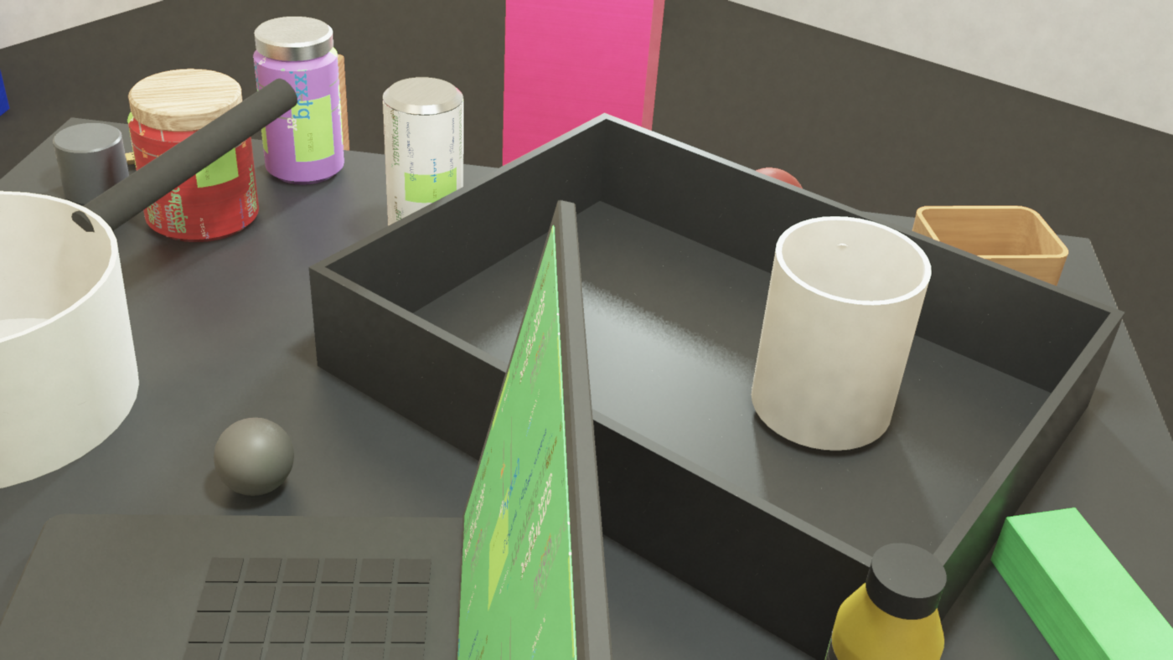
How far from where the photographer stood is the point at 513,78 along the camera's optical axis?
198.3 cm

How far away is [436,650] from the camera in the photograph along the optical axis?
569 millimetres

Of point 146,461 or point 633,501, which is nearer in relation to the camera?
point 633,501

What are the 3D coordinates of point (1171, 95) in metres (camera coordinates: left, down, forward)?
(-1.576, -0.631, 3.206)

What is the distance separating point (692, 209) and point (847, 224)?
8.03 inches

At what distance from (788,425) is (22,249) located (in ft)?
1.605

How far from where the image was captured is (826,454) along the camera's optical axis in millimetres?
717

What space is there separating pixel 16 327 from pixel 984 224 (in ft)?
2.233

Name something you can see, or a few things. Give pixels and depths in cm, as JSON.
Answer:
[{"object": "jar", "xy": [215, 188], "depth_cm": 84.7}, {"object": "cylinder", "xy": [90, 160], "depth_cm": 88.3}]

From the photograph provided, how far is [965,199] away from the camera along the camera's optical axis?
286.9 centimetres

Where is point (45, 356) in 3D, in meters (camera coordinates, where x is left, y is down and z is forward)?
(0.286, 0.014, 0.631)

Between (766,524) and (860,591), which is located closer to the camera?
(860,591)

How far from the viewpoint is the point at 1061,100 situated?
338.7cm

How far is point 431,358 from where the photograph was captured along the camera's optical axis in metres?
0.682

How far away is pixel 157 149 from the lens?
2.702ft

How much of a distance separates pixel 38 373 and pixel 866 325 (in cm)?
44.5

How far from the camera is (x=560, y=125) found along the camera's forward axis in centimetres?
202.1

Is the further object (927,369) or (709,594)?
(927,369)
